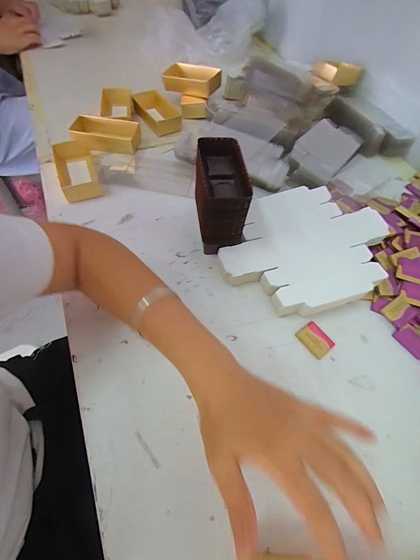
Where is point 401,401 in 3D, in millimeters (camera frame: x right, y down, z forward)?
(222, 141, 316)

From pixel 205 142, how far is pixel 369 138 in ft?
1.222

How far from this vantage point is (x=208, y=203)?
318 mm

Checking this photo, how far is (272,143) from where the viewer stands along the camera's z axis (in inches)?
19.43

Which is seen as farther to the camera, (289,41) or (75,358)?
(289,41)

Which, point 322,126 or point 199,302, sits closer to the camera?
point 199,302

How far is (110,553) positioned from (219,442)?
15.0 centimetres

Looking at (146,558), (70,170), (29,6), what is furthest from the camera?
(29,6)

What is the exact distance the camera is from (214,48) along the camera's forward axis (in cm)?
72.5

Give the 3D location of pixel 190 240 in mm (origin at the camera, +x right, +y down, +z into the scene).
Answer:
(-30, -60, 415)

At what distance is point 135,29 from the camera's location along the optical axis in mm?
826

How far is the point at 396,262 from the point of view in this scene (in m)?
0.396

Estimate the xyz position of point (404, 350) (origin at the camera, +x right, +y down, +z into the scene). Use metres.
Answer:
(0.250, 0.090, 0.350)

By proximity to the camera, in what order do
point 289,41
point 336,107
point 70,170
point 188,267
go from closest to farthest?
point 188,267 → point 70,170 → point 336,107 → point 289,41

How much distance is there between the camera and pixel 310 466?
176 millimetres

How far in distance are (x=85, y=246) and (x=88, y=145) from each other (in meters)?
0.320

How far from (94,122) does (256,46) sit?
24.33 inches

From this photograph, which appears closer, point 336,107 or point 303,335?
point 303,335

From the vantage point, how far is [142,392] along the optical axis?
0.299 metres

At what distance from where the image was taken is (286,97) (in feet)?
1.803

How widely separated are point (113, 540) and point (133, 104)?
697 millimetres

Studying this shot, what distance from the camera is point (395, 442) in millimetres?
292

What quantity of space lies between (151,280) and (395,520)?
324 millimetres
